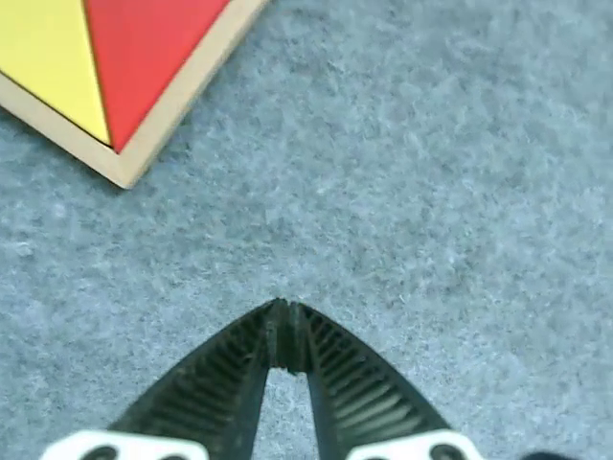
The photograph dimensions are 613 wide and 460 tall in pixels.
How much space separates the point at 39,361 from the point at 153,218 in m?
0.075

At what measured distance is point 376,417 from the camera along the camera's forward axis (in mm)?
83

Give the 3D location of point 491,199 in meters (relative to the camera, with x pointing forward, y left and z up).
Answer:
(0.192, -0.077, 0.014)

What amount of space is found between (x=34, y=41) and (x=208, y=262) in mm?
104

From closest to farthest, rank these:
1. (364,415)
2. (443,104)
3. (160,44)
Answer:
(364,415) → (160,44) → (443,104)

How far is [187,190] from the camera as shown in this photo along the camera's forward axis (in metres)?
0.178

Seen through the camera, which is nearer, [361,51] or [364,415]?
[364,415]

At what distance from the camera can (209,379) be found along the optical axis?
9.2 cm

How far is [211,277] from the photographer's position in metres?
0.183

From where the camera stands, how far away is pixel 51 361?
0.178 metres

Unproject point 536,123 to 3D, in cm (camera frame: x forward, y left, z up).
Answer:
(19.1, -9.6, 4.7)

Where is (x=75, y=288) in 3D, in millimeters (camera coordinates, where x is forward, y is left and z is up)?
(177, 99, -24)

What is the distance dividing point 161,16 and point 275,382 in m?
0.154

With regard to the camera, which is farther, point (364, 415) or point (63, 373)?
point (63, 373)

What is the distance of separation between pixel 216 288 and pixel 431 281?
0.308 ft

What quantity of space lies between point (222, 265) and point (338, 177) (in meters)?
0.062

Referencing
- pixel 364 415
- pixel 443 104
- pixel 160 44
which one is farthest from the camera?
pixel 443 104

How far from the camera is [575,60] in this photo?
7.50 inches

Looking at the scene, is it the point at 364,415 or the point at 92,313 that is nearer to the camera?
the point at 364,415

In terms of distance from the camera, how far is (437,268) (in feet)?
0.630

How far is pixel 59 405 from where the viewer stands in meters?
0.181

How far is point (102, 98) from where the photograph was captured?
0.163 metres

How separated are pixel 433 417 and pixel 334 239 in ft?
0.357
